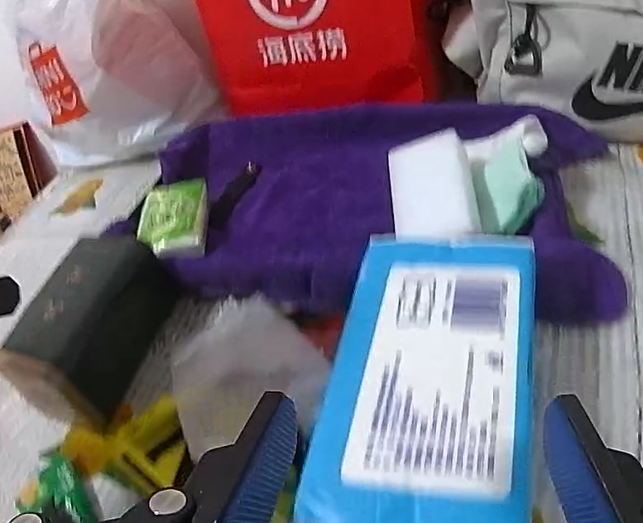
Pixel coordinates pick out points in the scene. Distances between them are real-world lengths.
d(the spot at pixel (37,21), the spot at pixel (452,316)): 51.8 centimeters
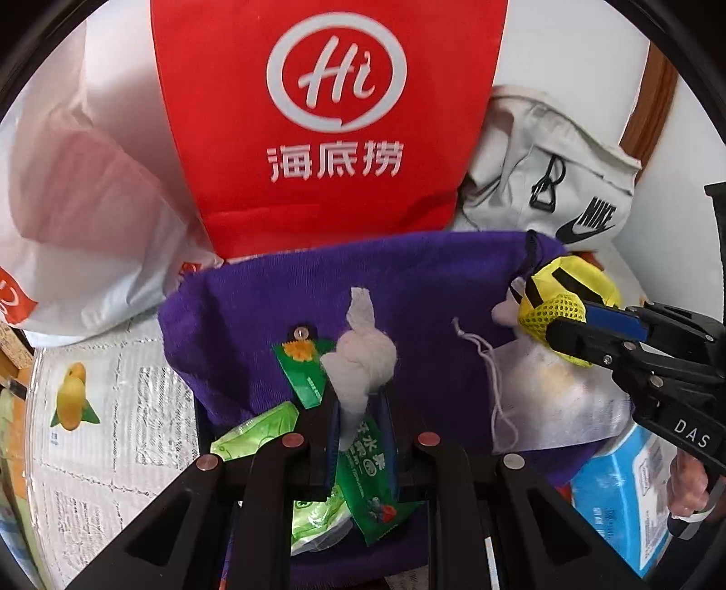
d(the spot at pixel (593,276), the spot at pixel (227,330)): 26.7 centimeters
